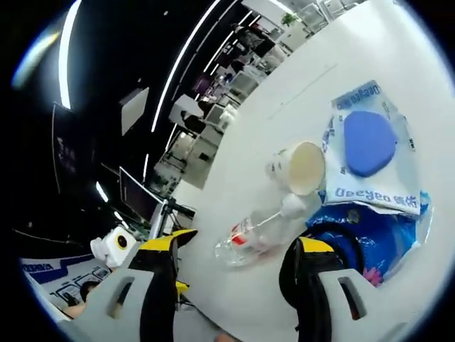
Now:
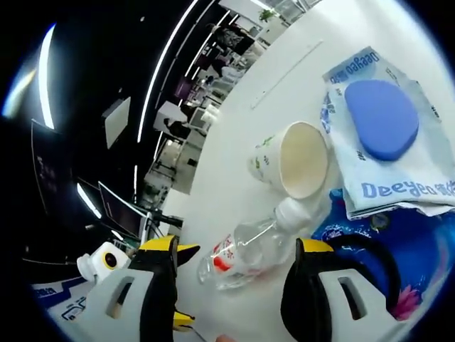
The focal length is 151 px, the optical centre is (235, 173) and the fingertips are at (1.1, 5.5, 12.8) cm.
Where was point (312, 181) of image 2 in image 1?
[311, 184]
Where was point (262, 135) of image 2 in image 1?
[276, 143]
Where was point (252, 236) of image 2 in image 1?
[262, 220]
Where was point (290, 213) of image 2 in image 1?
[292, 205]
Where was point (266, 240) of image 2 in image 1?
[272, 225]
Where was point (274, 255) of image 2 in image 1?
[276, 237]
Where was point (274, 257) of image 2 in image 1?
[277, 239]
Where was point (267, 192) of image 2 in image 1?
[277, 188]
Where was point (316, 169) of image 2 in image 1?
[314, 176]
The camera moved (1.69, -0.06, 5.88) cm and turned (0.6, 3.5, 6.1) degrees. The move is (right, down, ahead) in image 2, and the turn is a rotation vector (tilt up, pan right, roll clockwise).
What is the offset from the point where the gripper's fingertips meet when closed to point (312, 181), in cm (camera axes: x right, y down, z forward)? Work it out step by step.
Match in image 1: (311, 184)
Lens distortion: too large to triangulate
Depth by eye: about 13.4 cm
Right of the camera: about 7.6 cm
Down from the camera: about 0.8 cm
Offset = (right, down, depth) - fingertips = (7.6, 0.8, 13.4) - (1.1, 5.5, 12.8) = (6.5, -4.7, 0.6) cm
If I closed now, would that point be between the fingertips? no
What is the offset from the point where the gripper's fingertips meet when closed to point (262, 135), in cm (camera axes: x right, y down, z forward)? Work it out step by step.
Match in image 1: (276, 143)
Lens distortion: small
Without the rotation = (276, 143) rotated by (-0.6, -3.5, -6.1) degrees = (263, 141)
Shift in y = 141 - 135 = 6 px, too small to triangulate
Depth by eye: about 29.5 cm
Right of the camera: about 5.6 cm
Down from the camera: about -7.6 cm
Offset = (right, down, depth) - fingertips = (5.6, -7.6, 29.5) - (1.1, 5.5, 12.8) = (4.5, -13.1, 16.7) cm
If I closed now, would that point be between the fingertips? no
